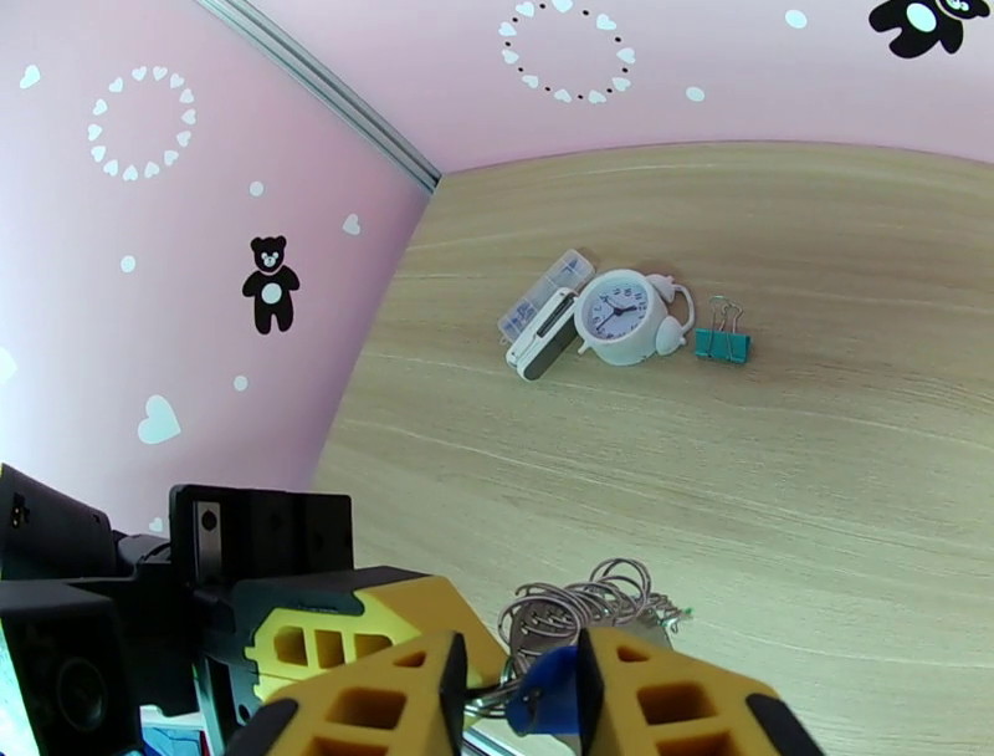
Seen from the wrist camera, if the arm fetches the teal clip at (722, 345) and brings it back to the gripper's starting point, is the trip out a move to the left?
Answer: no
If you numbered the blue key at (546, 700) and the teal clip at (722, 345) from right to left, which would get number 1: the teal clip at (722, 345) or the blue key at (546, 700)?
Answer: the teal clip
